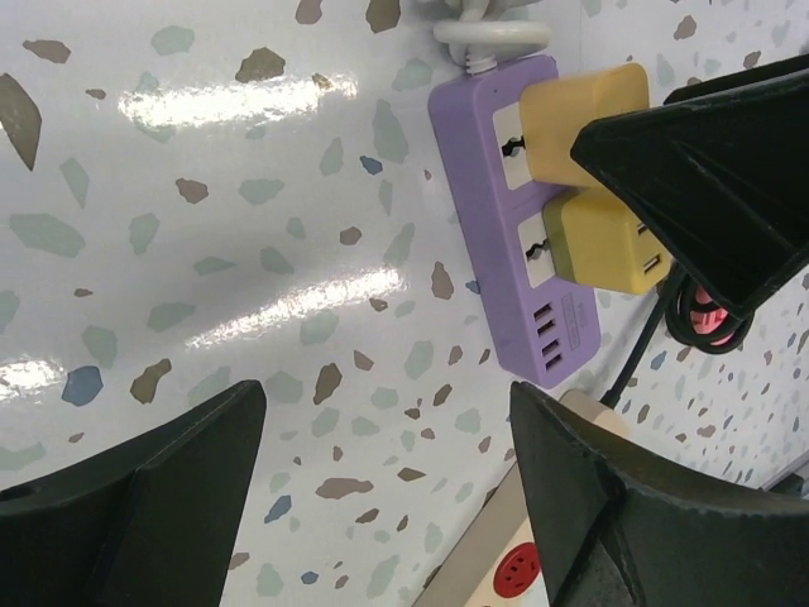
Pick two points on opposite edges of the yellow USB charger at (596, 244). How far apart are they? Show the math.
True span ≈ 5.4 cm
Edges: (555, 200), (641, 293)
Span in the image = √((641 − 555)² + (293 − 200)²) = 127 px
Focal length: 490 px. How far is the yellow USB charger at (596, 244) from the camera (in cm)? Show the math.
Depth = focal length × true span / span in the image = 490 × 5.4 / 127 = 20.8 cm
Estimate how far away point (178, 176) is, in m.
0.18
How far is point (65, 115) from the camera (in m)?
0.16
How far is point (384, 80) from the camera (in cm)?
20.5
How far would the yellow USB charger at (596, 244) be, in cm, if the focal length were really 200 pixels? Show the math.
Depth = focal length × true span / span in the image = 200 × 5.4 / 127 = 8.5 cm
